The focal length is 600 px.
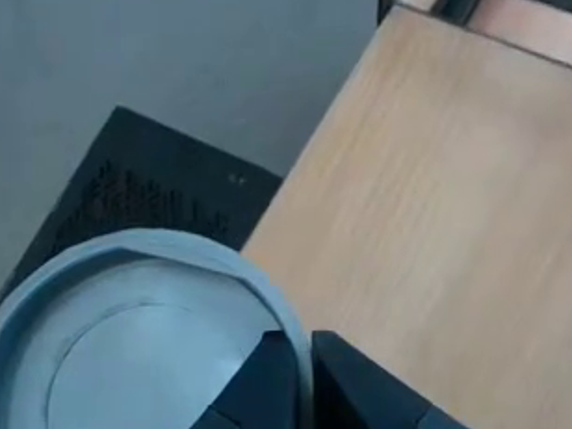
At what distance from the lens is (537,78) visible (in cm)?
20.5

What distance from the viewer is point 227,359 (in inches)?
4.35

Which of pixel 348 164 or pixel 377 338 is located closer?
pixel 377 338

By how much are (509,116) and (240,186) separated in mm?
461

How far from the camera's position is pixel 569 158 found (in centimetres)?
19.4

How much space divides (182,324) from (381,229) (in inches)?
3.76

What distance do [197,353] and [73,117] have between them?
1261 millimetres

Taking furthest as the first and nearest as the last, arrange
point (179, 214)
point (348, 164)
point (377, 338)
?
point (179, 214)
point (348, 164)
point (377, 338)

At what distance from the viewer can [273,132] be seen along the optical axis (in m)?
1.199

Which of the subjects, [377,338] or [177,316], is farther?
[377,338]

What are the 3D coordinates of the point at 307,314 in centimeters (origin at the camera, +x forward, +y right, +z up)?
(18.6, 0.6, -3.1)

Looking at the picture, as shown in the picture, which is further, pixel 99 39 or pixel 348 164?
pixel 99 39

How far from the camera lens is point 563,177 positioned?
7.56 inches

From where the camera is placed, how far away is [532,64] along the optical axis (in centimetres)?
20.7

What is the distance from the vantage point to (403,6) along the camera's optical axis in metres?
0.221

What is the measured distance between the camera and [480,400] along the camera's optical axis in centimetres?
17.3

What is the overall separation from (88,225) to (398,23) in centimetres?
51.2

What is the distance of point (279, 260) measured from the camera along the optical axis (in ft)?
0.632

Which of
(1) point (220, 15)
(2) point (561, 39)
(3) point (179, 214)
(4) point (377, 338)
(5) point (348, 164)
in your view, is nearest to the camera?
(4) point (377, 338)

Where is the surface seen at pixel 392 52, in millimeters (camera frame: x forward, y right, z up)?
(215, 36, 56)

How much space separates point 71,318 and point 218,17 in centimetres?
128.4

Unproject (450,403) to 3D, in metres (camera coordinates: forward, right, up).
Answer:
(0.174, 0.047, -0.055)

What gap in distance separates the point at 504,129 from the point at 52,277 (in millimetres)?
150
